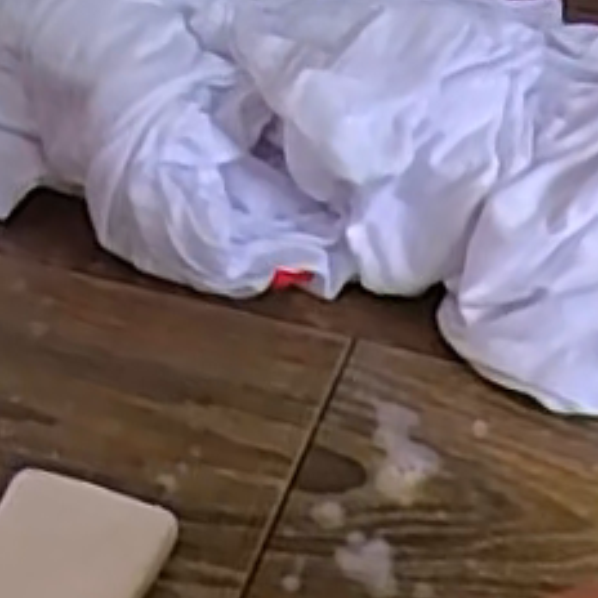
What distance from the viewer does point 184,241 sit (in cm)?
57.8

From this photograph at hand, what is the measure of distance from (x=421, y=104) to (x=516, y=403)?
0.12m

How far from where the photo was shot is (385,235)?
587mm

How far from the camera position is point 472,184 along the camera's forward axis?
0.57m

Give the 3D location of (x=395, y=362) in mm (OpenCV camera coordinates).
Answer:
(38, 25, 574)

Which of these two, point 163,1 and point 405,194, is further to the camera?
point 163,1

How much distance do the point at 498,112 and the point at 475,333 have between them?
0.09 m

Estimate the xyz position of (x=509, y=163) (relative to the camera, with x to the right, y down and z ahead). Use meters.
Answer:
(0.084, -0.054, 0.571)

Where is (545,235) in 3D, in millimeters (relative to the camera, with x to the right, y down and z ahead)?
(95, -24, 556)

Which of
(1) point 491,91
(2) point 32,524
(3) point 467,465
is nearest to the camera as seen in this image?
(2) point 32,524

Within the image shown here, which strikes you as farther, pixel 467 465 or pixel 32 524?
pixel 467 465

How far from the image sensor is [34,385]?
542 millimetres

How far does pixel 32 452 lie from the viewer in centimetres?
52.1

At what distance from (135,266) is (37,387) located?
8.0cm

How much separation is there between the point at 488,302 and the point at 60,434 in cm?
17.0

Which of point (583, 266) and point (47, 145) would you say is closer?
point (583, 266)

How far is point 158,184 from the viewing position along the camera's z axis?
0.58 m

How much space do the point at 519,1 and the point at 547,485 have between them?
0.35 m

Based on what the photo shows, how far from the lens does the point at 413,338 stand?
0.58 metres

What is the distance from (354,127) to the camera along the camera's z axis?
1.859 feet

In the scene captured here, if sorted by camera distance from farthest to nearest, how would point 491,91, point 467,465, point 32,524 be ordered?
point 491,91 → point 467,465 → point 32,524

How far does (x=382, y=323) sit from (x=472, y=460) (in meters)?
0.08

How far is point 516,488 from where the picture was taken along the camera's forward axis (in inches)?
20.52
